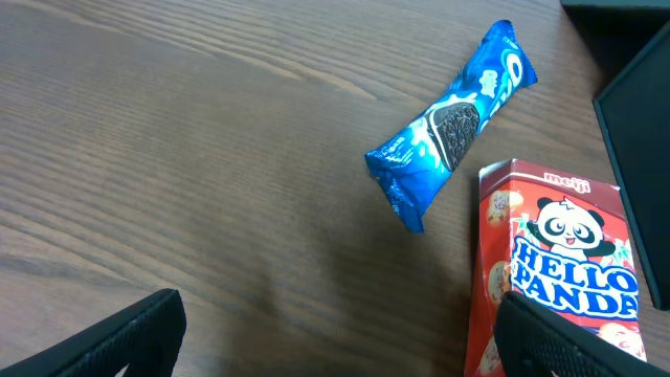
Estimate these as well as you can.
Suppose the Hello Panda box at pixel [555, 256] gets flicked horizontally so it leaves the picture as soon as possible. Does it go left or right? right
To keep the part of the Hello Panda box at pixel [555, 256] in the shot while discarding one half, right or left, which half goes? left
